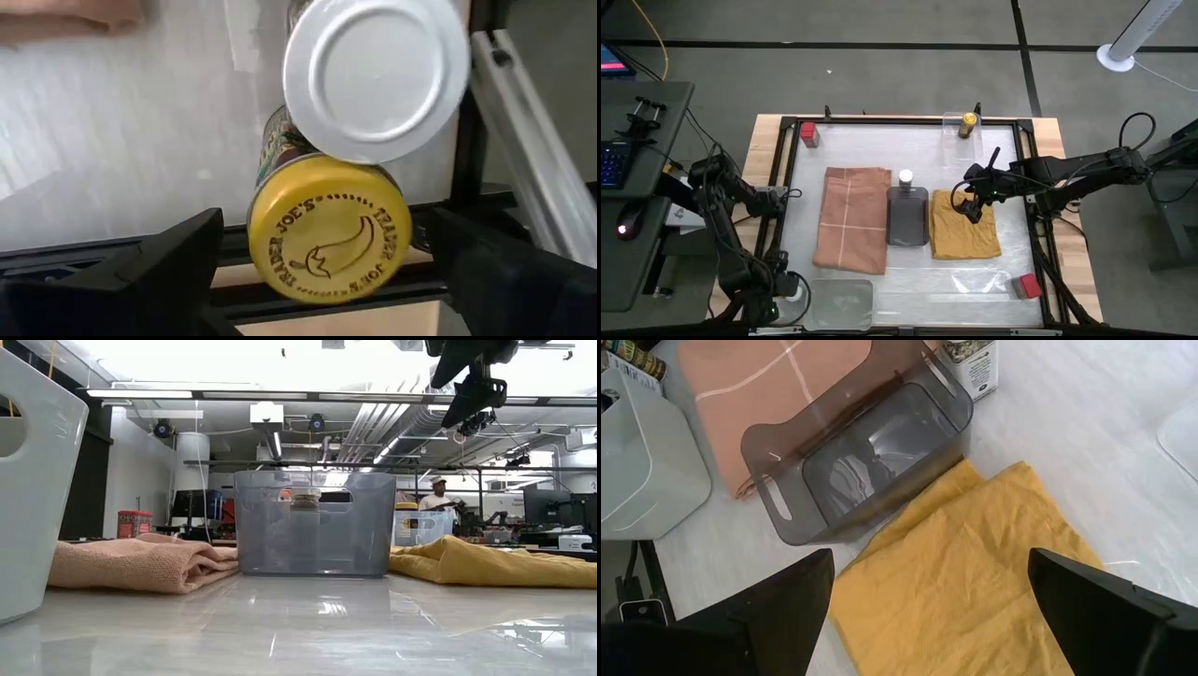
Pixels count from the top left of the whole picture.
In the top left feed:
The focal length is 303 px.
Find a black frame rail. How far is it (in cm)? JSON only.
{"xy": [470, 154], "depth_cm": 20.1}
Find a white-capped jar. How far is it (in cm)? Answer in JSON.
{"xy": [375, 78], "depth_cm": 8.2}
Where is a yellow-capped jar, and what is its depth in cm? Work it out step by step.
Location: (324, 230)
Edges: (274, 290), (353, 164)
Size in the image = √((353 − 274)² + (290 − 164)²) = 149 px
True size ≈ 5.0 cm
Depth = focal length × true size ÷ size in the image = 303 × 5.0 ÷ 149 = 10.2 cm
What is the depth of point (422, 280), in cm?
23.3
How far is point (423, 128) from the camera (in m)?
0.088
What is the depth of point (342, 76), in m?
0.082
